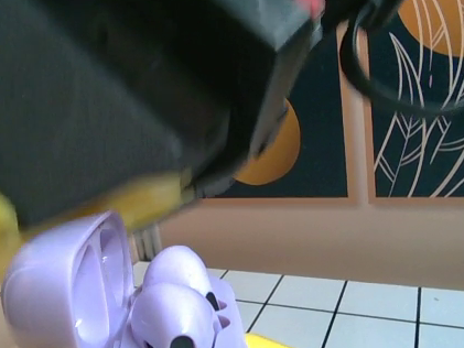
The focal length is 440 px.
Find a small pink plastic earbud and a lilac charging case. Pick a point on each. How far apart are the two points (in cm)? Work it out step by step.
Small pink plastic earbud: pixel (175, 326), depth ≈ 6.2 cm
Lilac charging case: pixel (67, 294), depth ≈ 6.4 cm
Difference across the image ≈ 1.6 cm
Depth difference = 6.4 - 6.2 = 0.2 cm
Total distance = √(difference across the image² + depth difference²) = √(1.6² + 0.2²) = 1.6 cm
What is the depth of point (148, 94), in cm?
9.0
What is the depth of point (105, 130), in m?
0.083
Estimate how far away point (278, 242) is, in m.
0.791
